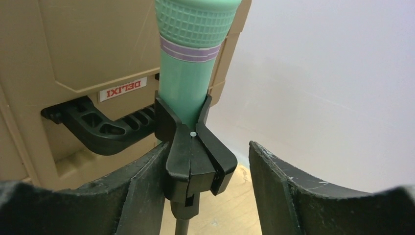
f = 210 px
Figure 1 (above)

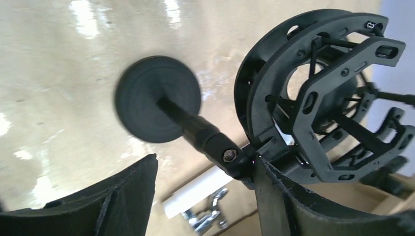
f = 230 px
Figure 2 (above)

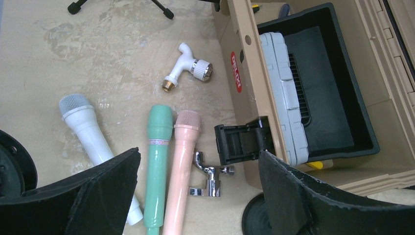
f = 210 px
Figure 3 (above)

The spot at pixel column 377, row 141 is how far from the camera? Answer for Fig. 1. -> 38.4 centimeters.
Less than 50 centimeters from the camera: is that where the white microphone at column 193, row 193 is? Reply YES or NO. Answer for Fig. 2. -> YES.
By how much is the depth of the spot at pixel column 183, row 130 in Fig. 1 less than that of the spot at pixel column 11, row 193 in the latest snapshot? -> 2.3 centimeters.
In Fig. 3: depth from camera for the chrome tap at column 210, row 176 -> 37.6 centimeters.
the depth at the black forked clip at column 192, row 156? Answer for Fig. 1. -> 12.1 centimeters.
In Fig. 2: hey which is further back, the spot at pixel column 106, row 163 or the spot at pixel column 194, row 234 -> The spot at pixel column 194, row 234.
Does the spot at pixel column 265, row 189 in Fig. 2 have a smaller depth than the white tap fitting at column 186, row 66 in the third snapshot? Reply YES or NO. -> YES.
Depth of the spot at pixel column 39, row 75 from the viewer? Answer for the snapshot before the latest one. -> 23.7 centimeters.
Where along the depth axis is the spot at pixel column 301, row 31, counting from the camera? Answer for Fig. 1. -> 38.6 centimeters.
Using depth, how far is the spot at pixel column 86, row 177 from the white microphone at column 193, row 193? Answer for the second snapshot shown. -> 14.2 centimeters.
